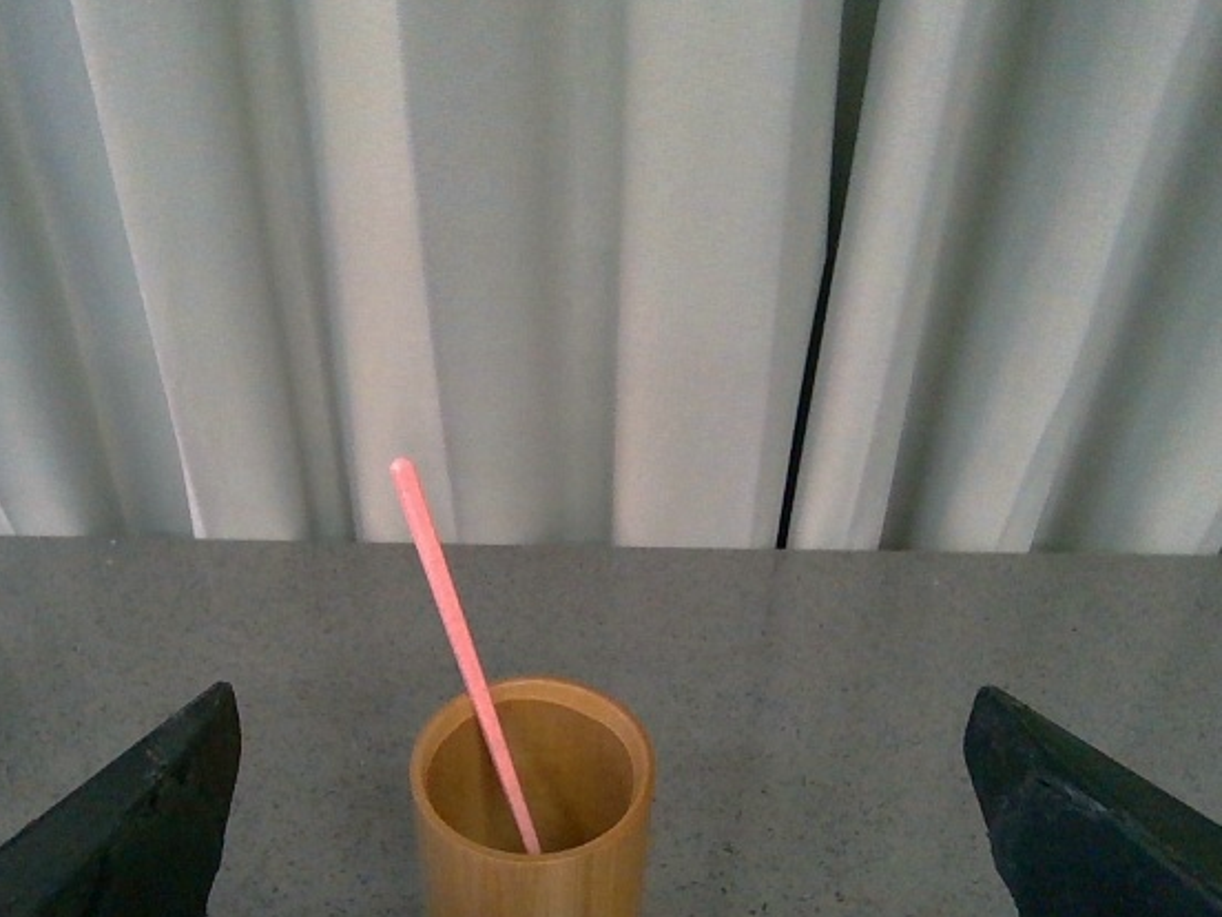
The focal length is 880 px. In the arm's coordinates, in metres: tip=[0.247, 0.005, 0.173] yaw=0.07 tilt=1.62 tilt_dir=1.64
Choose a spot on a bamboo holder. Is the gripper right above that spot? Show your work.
Bamboo holder: at (534, 878)
Going straight down, the gripper lands: below the picture
Gap right in the picture ≈ -0.006 m
Gap up in the picture ≈ 0.104 m
Picture right, in the arm's axes = (cos(yaw), sin(yaw)) = (cos(0.07), sin(0.07)) = (0.998, 0.070)
Picture up, in the arm's axes = (-sin(yaw), cos(yaw)) = (-0.070, 0.998)
Move = gap right · picture right + gap up · picture up = -0.006 · (0.998, 0.070) + 0.104 · (-0.070, 0.998) = (-0.013, 0.103) m
Goal = tip + move = (0.247, 0.005) + (-0.013, 0.103) = (0.234, 0.108) m
Distance to move = √((-0.013)² + 0.103²) = 0.104 m
Lined up (within 0.02 m)? 0.104 ≥ 0.02, so no
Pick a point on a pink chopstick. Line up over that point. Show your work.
Pink chopstick: at (461, 634)
Going straight down, the gripper lands: below the picture
Gap right in the picture ≈ -0.030 m
Gap up in the picture ≈ 0.177 m
Picture right, in the arm's axes = (cos(yaw), sin(yaw)) = (cos(0.07), sin(0.07)) = (0.998, 0.070)
Picture up, in the arm's axes = (-sin(yaw), cos(yaw)) = (-0.070, 0.998)
Move = gap right · picture right + gap up · picture up = -0.030 · (0.998, 0.070) + 0.177 · (-0.070, 0.998) = (-0.042, 0.175) m
Goal = tip + move = (0.247, 0.005) + (-0.042, 0.175) = (0.205, 0.180) m
Distance to move = √((-0.042)² + 0.175²) = 0.180 m
Already lined up (within 0.02 m)? 0.180 ≥ 0.02, so no
